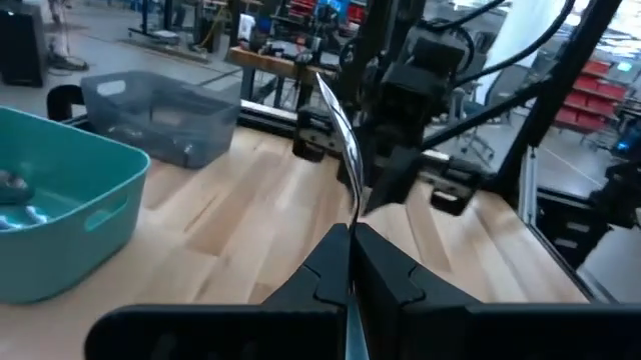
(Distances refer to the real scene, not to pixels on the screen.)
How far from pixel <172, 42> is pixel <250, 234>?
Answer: 5458 mm.
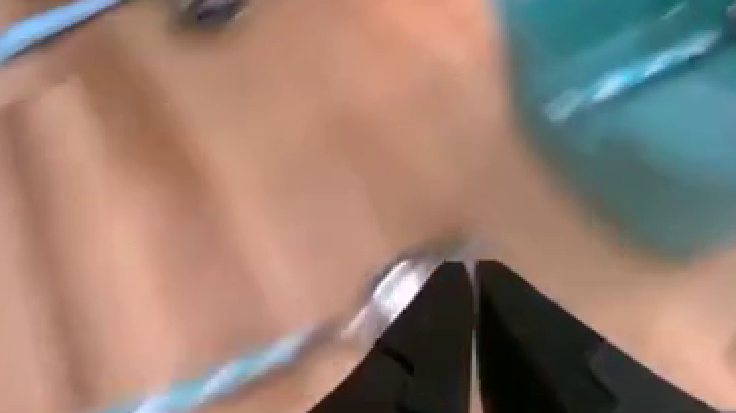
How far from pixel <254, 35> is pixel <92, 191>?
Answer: 122 mm.
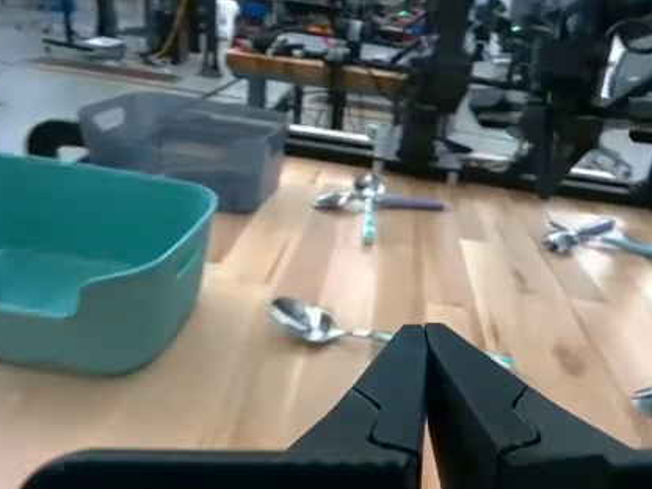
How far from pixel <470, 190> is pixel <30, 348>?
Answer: 556 mm.
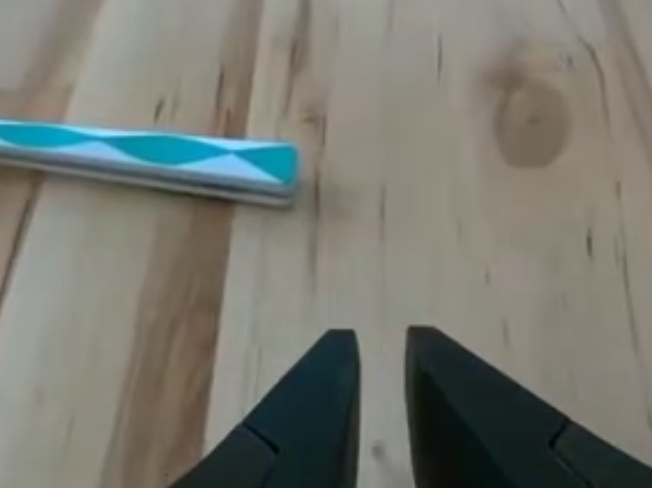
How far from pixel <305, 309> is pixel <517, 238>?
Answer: 46 mm.
